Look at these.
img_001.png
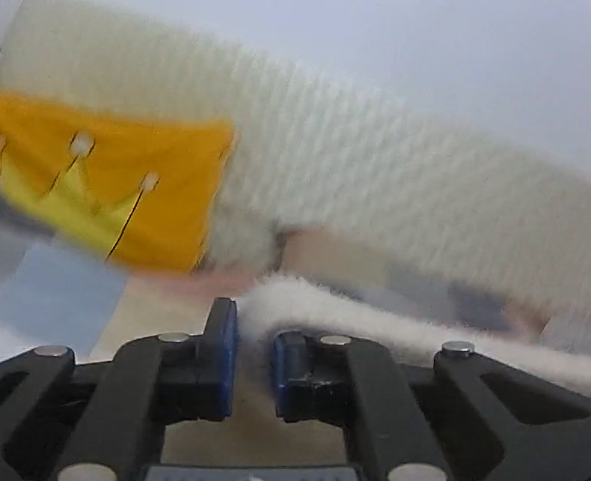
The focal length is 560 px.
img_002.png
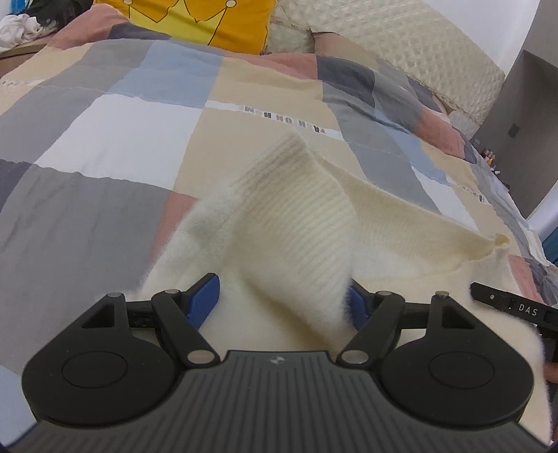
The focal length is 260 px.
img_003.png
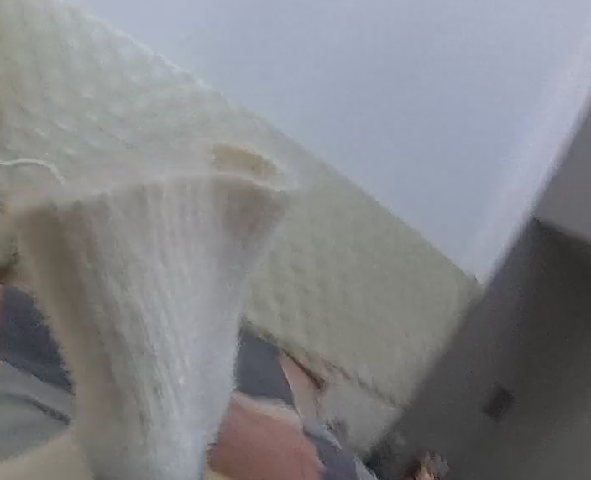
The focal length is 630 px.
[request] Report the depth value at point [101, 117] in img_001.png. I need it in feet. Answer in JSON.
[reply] {"answer_ft": 3.9}
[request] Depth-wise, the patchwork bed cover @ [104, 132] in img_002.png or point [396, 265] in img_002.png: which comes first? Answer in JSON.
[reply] {"answer": "point [396, 265] in img_002.png"}
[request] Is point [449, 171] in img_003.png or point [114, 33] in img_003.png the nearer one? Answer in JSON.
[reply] {"answer": "point [114, 33] in img_003.png"}
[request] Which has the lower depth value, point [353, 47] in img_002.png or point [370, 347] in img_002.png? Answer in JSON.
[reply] {"answer": "point [370, 347] in img_002.png"}
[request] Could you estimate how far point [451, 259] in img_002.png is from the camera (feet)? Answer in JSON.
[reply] {"answer_ft": 0.7}
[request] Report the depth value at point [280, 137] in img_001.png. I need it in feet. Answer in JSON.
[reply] {"answer_ft": 4.3}
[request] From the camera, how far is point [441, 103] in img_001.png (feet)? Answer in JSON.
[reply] {"answer_ft": 4.6}
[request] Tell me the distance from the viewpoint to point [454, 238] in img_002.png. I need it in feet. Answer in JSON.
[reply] {"answer_ft": 0.7}
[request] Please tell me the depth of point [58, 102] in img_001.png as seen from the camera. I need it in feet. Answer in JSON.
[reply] {"answer_ft": 4.1}
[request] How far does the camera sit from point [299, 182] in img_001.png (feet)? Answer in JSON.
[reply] {"answer_ft": 4.3}
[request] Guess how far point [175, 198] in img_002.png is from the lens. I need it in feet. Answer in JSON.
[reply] {"answer_ft": 0.7}
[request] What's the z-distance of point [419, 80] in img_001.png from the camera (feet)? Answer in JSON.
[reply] {"answer_ft": 4.5}
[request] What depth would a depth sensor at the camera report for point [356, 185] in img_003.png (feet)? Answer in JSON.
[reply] {"answer_ft": 4.7}
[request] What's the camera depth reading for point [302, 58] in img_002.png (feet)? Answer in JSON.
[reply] {"answer_ft": 2.1}
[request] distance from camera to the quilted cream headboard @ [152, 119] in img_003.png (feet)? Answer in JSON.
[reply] {"answer_ft": 3.7}
